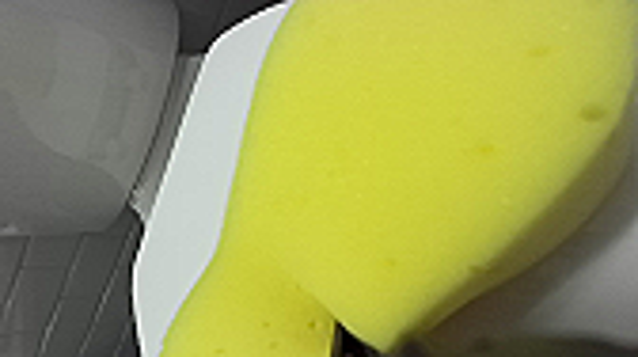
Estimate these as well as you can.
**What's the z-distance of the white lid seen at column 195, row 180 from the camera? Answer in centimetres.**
~28.2 cm.

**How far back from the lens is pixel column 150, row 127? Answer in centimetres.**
~39.5 cm.

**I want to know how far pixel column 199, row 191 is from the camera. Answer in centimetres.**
~27.6 cm.

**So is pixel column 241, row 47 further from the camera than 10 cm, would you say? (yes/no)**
Yes.

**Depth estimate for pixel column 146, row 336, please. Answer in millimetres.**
~292 mm.

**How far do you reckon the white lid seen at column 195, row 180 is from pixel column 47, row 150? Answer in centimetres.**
~20.6 cm.

